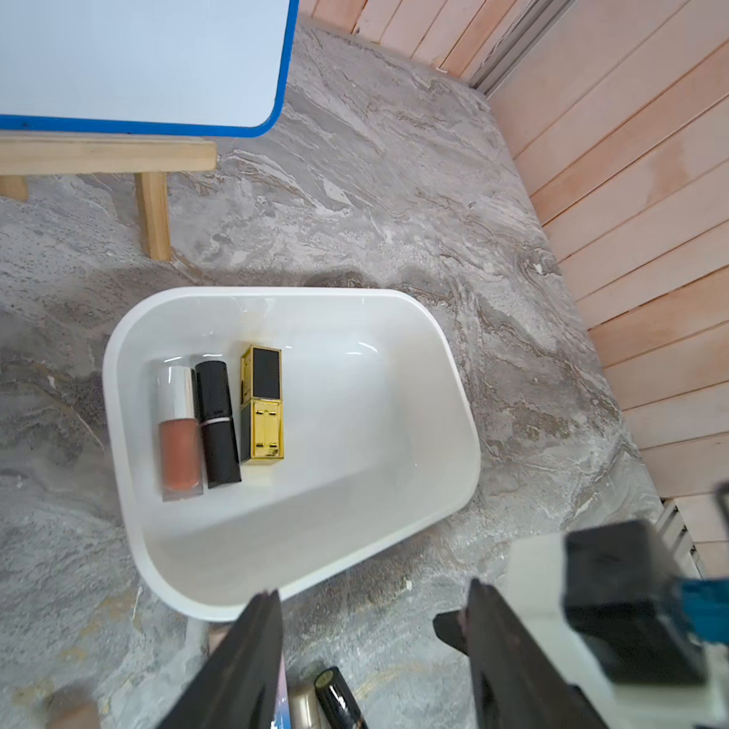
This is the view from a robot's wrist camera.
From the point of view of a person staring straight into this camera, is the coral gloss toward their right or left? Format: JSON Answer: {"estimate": "right"}
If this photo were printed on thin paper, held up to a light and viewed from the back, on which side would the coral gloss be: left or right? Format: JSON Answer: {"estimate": "right"}
